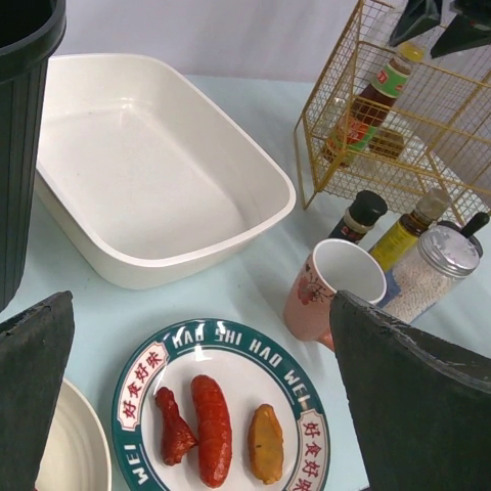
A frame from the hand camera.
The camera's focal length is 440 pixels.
Toward the green-rimmed plate at 210,347, the spice jar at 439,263 must move in the image in this vertical direction: down.
The spice jar is placed, relative to the green-rimmed plate at 210,347, to the right in this shot.
